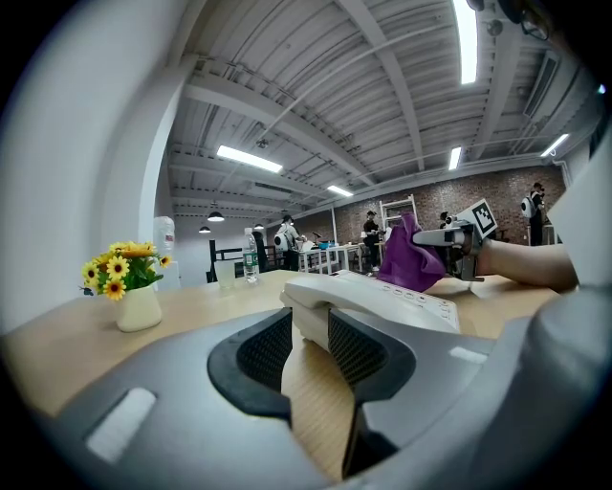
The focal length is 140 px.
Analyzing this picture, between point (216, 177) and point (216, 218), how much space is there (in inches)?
53.37

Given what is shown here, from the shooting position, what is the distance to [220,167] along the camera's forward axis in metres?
3.100

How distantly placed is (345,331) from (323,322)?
0.169 ft

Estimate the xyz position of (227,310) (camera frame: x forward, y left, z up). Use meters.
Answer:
(0.292, 0.186, -0.159)

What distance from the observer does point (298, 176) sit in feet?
14.045

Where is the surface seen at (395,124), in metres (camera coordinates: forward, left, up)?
(2.248, -1.856, 2.479)

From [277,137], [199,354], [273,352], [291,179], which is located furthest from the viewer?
[291,179]

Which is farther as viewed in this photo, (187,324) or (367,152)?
(367,152)

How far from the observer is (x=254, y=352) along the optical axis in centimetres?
6.7

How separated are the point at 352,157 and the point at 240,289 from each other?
159.54 inches

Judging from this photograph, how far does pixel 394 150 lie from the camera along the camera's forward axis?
310.9cm

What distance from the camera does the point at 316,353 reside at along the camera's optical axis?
0.151 m

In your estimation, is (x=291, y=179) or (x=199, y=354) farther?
(x=291, y=179)

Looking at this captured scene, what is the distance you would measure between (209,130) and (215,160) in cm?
98.6

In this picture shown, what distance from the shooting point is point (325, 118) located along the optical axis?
2233mm

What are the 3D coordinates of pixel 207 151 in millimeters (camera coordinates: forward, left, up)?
(2652, 2320, 2127)

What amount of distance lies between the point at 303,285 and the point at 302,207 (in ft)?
19.613

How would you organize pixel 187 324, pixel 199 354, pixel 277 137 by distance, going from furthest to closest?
pixel 277 137 → pixel 187 324 → pixel 199 354

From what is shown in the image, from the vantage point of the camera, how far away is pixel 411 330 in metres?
0.056

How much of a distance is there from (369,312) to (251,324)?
0.086 meters

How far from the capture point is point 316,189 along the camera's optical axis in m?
5.058

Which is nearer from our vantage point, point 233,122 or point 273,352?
point 273,352

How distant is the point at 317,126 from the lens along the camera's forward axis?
8.024ft
